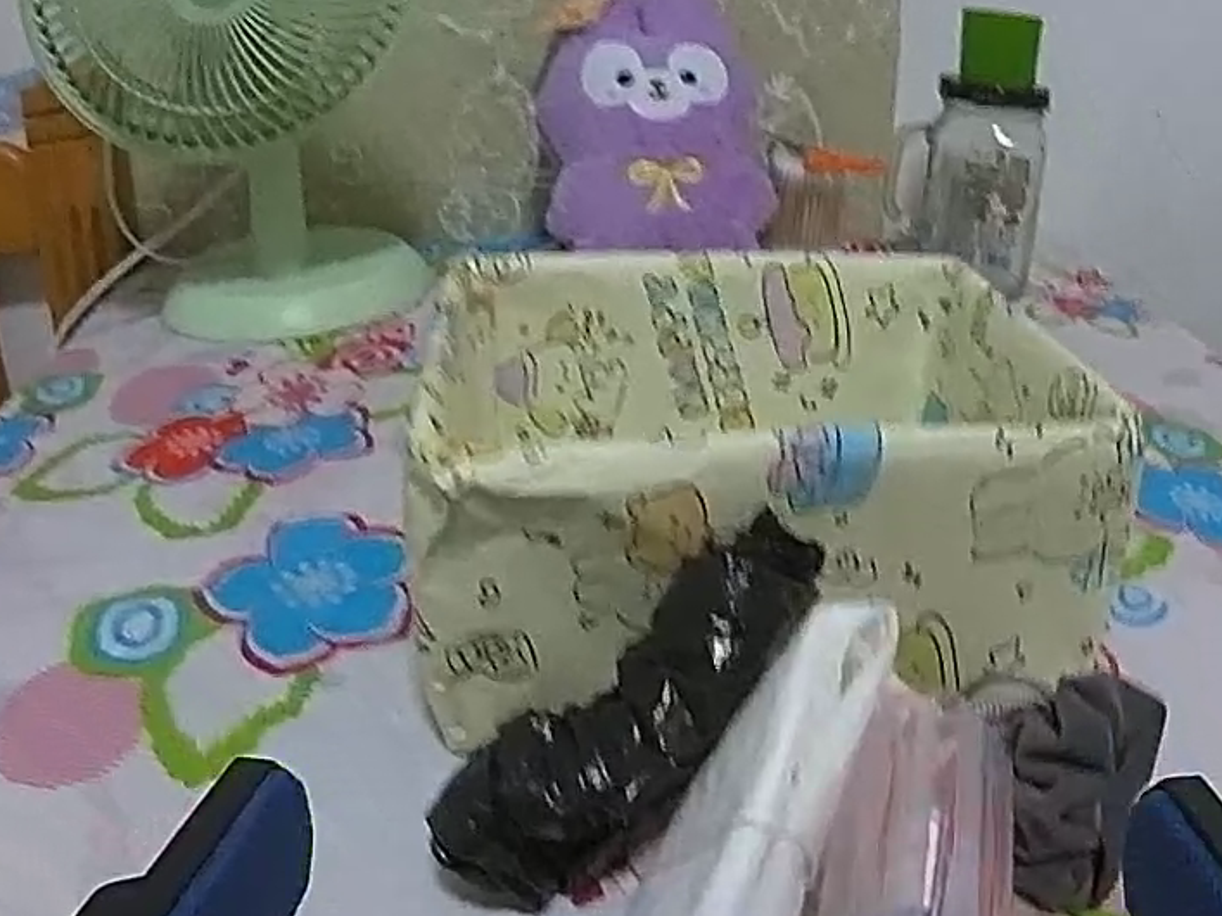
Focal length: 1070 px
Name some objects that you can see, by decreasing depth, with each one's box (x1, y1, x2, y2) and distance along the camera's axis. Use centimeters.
- gray cloth: [996, 674, 1165, 913]; 23.2 cm
- black plastic bag: [427, 512, 823, 911]; 22.5 cm

